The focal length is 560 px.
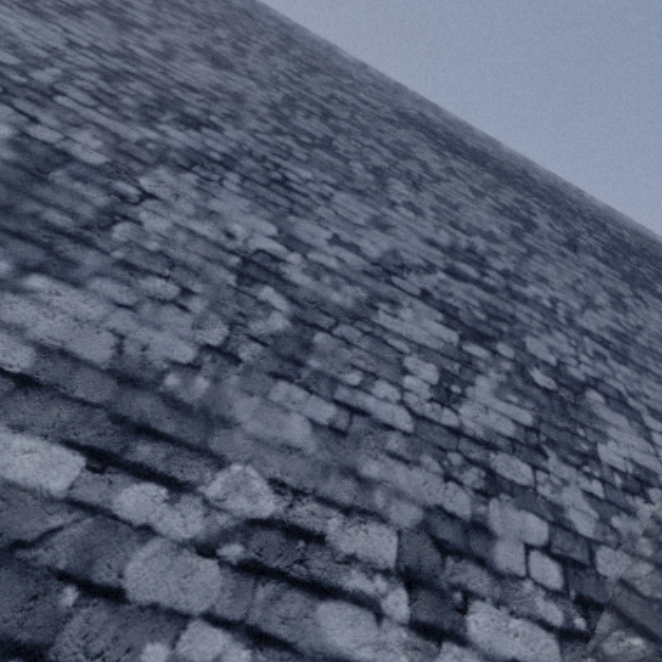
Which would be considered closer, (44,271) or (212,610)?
(212,610)

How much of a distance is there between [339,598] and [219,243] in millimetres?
2469

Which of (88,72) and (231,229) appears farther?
(88,72)

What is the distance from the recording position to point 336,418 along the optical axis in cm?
343

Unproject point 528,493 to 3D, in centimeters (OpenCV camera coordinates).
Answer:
(132, 108, 364)

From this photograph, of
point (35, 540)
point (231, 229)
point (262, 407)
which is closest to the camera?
point (35, 540)

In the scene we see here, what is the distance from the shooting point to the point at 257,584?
8.60 feet

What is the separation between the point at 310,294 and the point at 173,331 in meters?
1.07

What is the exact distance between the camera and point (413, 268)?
16.2 ft

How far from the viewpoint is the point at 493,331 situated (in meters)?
4.80

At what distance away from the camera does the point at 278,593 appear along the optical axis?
8.63 feet

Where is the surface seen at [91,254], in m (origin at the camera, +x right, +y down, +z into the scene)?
(-1.40, -0.47, 3.55)

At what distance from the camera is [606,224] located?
8.45 metres

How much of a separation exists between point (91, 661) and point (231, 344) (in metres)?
1.70

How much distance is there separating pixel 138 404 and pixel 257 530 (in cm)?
87

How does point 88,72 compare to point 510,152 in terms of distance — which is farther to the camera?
point 510,152

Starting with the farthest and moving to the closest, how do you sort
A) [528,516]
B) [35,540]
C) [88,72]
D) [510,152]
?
[510,152] > [88,72] > [528,516] > [35,540]

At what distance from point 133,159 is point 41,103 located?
0.76m

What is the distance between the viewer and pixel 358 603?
8.96ft

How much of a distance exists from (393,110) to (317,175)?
325 centimetres

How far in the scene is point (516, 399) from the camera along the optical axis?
14.0 ft

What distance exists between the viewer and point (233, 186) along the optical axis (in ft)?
15.3

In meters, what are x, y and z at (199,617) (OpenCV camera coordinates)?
(-0.51, 1.16, 2.45)
